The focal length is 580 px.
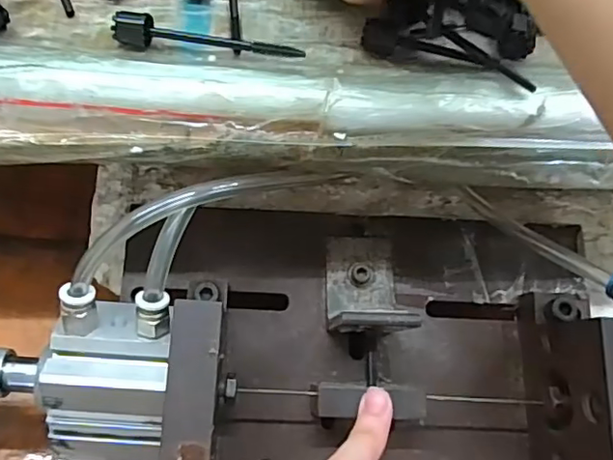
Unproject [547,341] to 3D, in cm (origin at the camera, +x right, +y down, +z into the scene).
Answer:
(11.6, 5.4, 29.3)

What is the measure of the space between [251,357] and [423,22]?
0.610 feet

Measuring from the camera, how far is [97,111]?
0.231 metres

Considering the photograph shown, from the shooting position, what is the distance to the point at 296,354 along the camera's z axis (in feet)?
0.985

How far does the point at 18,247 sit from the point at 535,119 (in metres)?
0.301

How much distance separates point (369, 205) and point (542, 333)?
0.111 m

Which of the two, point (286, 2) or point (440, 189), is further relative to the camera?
point (440, 189)

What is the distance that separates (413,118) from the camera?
243 millimetres

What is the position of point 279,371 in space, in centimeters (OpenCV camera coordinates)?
(-1.4, 7.2, 29.8)

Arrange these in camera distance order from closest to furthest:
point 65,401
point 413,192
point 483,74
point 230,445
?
1. point 65,401
2. point 483,74
3. point 230,445
4. point 413,192

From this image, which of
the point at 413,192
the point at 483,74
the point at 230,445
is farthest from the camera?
the point at 413,192

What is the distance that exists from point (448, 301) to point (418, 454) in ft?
0.258

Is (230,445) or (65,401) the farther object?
(230,445)

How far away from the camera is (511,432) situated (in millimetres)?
305

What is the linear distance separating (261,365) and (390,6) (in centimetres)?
19.2

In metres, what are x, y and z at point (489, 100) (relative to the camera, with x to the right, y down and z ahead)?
(0.076, -0.054, 0.248)

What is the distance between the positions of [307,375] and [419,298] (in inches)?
2.83

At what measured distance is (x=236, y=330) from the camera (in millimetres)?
300

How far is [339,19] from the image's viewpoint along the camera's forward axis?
291mm

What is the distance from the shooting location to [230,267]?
30.8 centimetres

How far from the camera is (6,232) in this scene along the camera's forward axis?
0.355m

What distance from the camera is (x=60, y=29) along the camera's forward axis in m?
0.267

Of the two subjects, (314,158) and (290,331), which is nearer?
(314,158)
